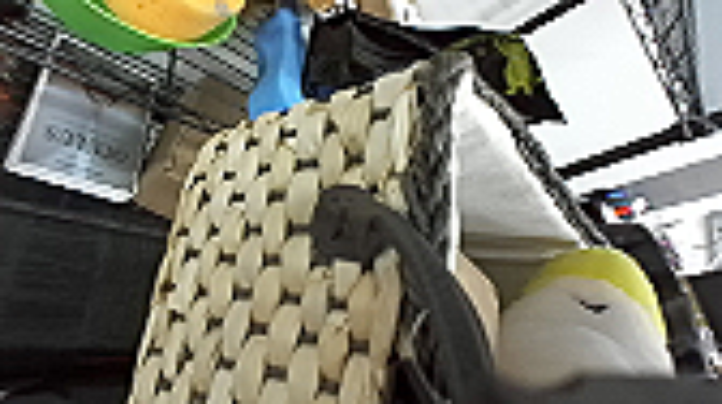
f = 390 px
> What depth would a depth sensor at the camera report for point (92,298)?
77.2 cm.
> How far does point (88,315) lie from the point of view of this shot?
75.8 cm.
> Can you tell how far point (135,324) is from the camera?
81.7 cm.
> How far does the camera sit from point (32,277)?
71.3 cm.
> What depth does the camera see point (62,247) at?
76.2 cm.
